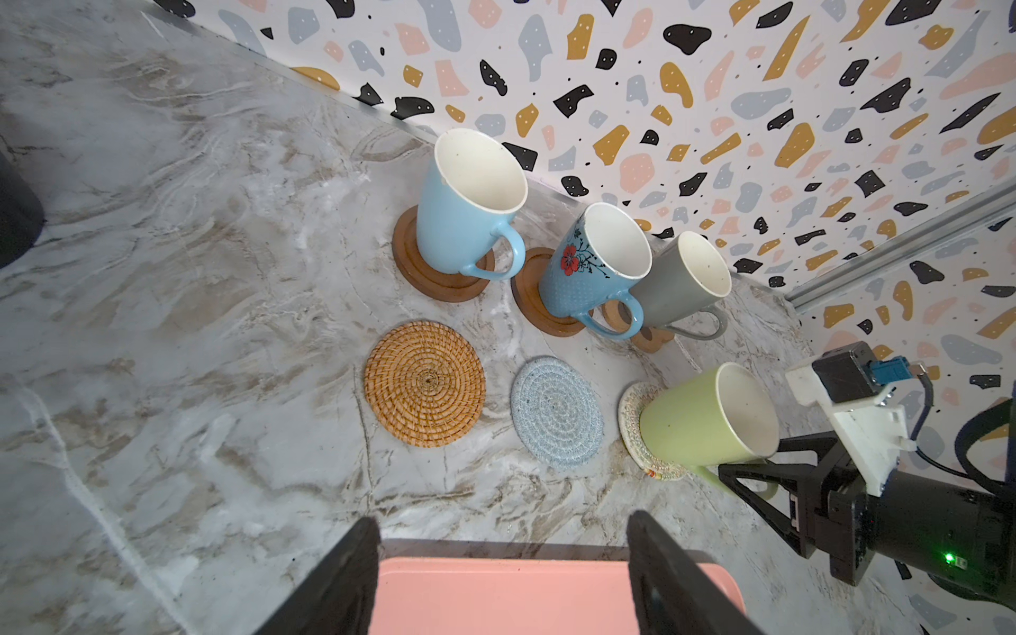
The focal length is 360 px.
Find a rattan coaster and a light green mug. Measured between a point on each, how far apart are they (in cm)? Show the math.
Rattan coaster: at (425, 382), depth ≈ 31.0 cm
Light green mug: at (699, 424), depth ≈ 32.6 cm
Offset in the image plane ≈ 25.0 cm
Depth offset = 32.6 − 31.0 = 1.6 cm
Straight-line distance = √(offset in the image plane² + depth offset²) = √(25.0² + 1.6²) = 25.1 cm
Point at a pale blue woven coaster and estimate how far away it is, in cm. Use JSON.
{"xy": [556, 411], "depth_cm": 35.7}
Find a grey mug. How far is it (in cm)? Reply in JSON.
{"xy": [681, 286], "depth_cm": 38.7}
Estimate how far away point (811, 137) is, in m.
0.480
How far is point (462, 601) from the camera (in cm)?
26.0
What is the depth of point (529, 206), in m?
0.475
